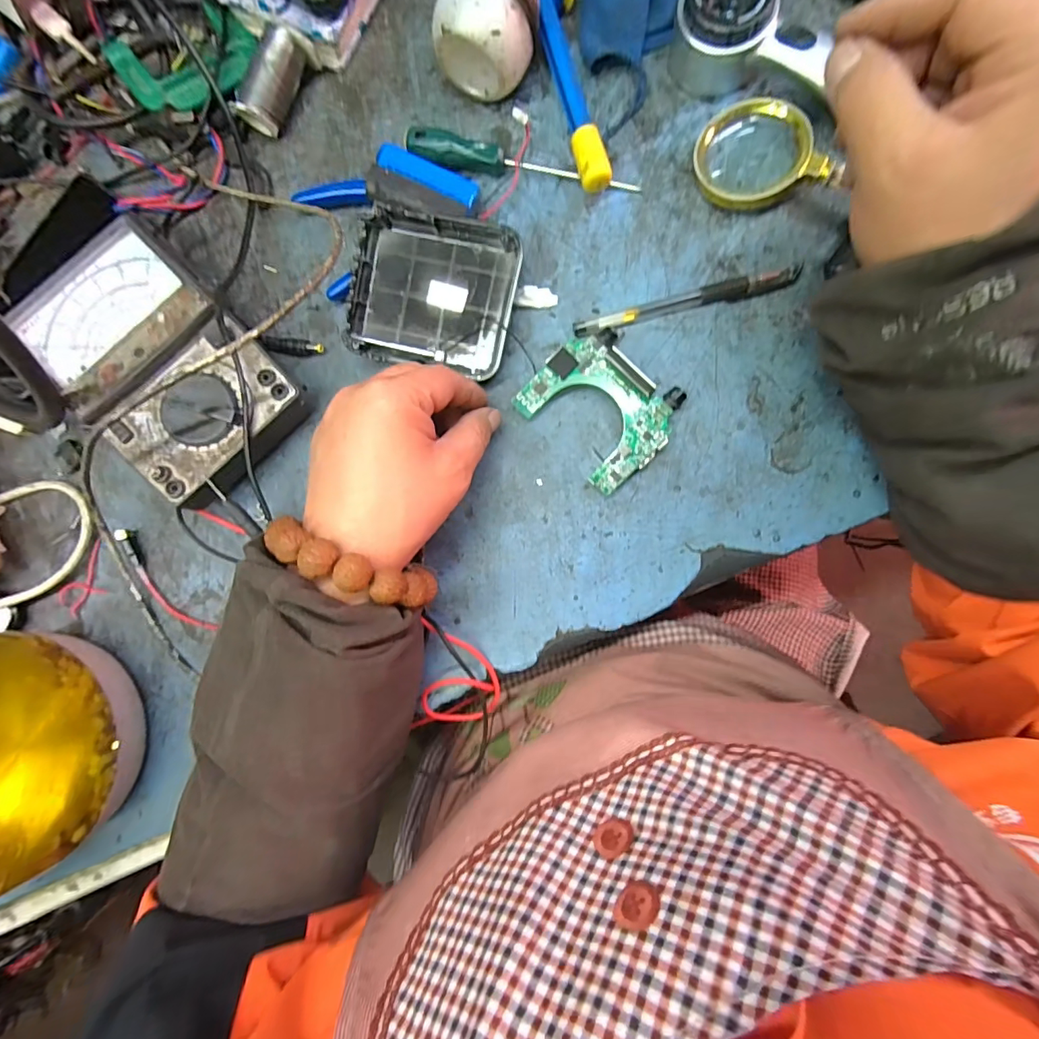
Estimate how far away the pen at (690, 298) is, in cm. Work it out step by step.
Opposite edges: (573, 327), (800, 275)
True size across the view ≈ 15.3 cm
Size in the image = sqrt((800 - 573)^2 + (327 - 275)^2) = 233 px
Focal length ≈ 490 px
Depth = focal length * true size / size in the image = 490 * 15.3 / 233 = 32.2 cm
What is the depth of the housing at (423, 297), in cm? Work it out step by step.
Opposite edges: (353, 273), (513, 308)
True size across the view ≈ 11.0 cm
Size in the image = sqrt((513 - 353)^2 + (308 - 273)^2) = 164 px
Depth = focal length * true size / size in the image = 490 * 11.0 / 164 = 32.9 cm
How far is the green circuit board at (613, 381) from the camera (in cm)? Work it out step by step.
Opposite edges: (552, 354), (655, 457)
True size across the view ≈ 9.4 cm
Size in the image = sqrt((655 - 552)^2 + (457 - 354)^2) = 146 px
Depth = focal length * true size / size in the image = 490 * 9.4 / 146 = 31.5 cm
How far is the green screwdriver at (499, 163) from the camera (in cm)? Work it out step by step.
Opposite edges: (411, 127), (640, 192)
True size across the view ≈ 16.2 cm
Size in the image = sqrt((640 - 411)^2 + (192 - 127)^2) = 238 px
Depth = focal length * true size / size in the image = 490 * 16.2 / 238 = 33.4 cm
